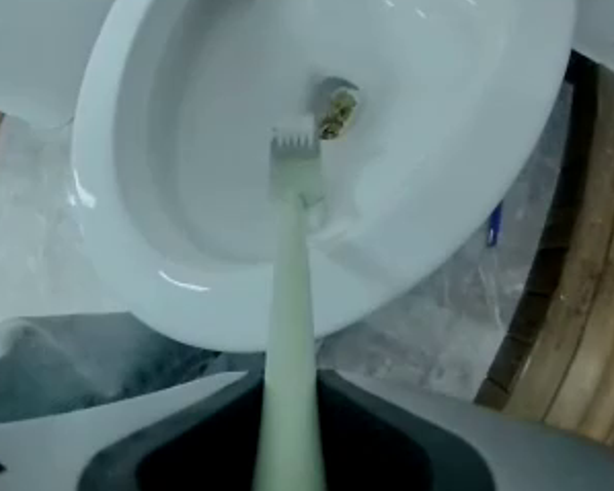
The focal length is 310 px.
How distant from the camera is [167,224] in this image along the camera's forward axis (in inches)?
9.01

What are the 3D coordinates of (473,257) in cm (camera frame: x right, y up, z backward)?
(31.8, -2.6, -55.8)

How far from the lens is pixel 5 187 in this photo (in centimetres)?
71.7

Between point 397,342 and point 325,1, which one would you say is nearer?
point 325,1

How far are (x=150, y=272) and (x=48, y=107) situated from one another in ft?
2.589

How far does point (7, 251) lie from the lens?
2.308 ft

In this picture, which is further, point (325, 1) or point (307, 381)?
point (325, 1)

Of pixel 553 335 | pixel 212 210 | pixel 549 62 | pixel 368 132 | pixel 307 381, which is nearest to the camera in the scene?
pixel 307 381

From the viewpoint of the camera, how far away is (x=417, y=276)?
174 millimetres

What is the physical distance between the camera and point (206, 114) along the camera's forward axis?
331 millimetres

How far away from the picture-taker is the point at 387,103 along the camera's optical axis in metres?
0.379

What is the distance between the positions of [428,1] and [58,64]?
80.3 centimetres

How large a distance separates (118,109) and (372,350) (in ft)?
1.788

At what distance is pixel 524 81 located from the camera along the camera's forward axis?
174 mm

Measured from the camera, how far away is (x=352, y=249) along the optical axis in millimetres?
180

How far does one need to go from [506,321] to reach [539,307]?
8.0 centimetres

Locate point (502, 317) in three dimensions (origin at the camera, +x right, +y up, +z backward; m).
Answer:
(0.378, -0.142, -0.548)

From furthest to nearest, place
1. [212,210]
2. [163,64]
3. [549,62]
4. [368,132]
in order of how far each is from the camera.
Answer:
[368,132], [212,210], [163,64], [549,62]

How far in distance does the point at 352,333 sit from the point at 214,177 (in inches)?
15.26

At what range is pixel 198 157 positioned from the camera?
1.071 ft

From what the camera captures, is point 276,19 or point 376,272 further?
point 276,19

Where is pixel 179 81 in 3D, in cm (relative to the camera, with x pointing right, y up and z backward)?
(-13.7, 17.7, -29.1)
